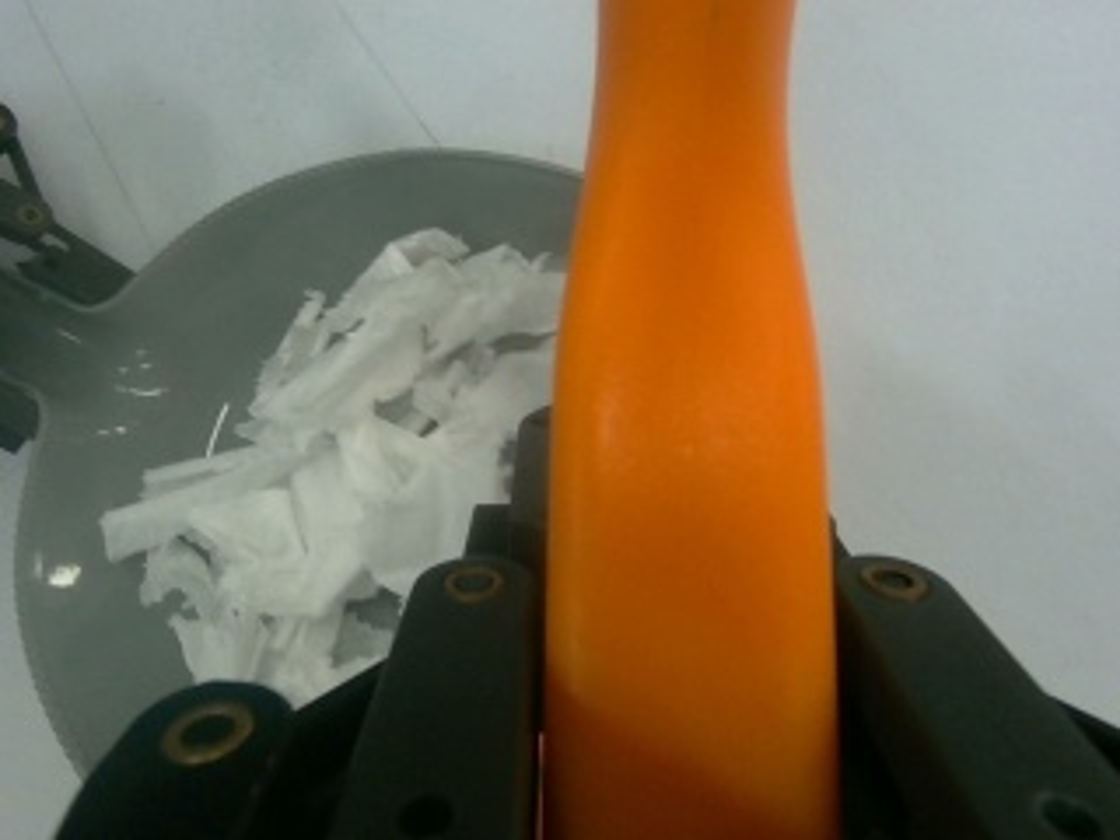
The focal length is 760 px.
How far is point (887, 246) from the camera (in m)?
0.188
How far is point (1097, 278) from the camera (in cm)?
17.6
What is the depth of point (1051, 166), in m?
0.184
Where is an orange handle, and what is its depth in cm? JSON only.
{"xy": [691, 673], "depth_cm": 6.5}
